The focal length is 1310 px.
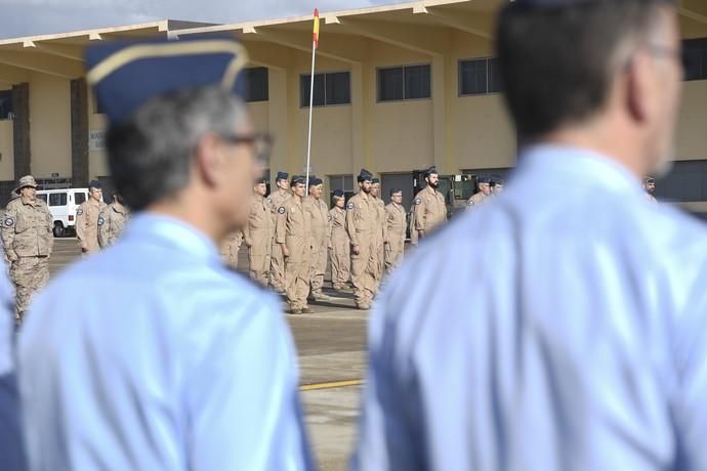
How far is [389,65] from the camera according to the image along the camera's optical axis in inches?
1603

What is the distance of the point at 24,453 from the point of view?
3240 millimetres

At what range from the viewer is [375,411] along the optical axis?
74.0 inches

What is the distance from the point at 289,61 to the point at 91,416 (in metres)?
41.4

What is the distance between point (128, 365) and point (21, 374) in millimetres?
331

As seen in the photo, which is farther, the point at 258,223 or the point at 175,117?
the point at 258,223

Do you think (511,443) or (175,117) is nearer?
(511,443)

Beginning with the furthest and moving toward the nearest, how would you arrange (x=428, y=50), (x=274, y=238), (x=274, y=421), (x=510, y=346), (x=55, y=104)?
(x=55, y=104), (x=428, y=50), (x=274, y=238), (x=274, y=421), (x=510, y=346)

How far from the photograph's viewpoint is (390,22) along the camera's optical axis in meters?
38.2

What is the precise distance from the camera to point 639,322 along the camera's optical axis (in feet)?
5.33

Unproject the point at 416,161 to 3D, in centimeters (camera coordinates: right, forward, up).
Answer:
(194, 4034, 229)

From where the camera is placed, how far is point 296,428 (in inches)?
87.7

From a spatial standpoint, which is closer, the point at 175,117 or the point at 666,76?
the point at 666,76

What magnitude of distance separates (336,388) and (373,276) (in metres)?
8.96

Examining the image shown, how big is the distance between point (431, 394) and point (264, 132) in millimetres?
775

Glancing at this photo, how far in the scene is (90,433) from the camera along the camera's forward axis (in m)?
2.21

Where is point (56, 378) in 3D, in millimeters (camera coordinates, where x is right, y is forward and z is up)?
(-513, 2262, -247)

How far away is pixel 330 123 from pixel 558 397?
40645 mm

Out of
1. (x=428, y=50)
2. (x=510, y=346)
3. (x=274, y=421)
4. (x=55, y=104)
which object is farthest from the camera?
(x=55, y=104)

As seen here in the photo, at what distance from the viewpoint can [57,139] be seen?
50031 mm

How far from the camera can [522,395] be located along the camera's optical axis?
1697mm

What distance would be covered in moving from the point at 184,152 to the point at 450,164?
37709 millimetres

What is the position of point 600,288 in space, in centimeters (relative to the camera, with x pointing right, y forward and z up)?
(31, 165, -7)
